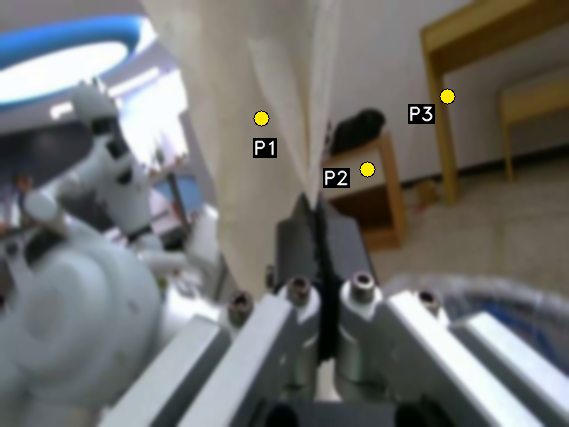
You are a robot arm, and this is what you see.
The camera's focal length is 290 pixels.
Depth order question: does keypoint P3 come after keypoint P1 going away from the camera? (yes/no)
yes

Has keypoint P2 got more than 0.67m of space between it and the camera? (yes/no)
yes

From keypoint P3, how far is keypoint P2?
The distance from keypoint P3 to keypoint P2 is 0.98m.

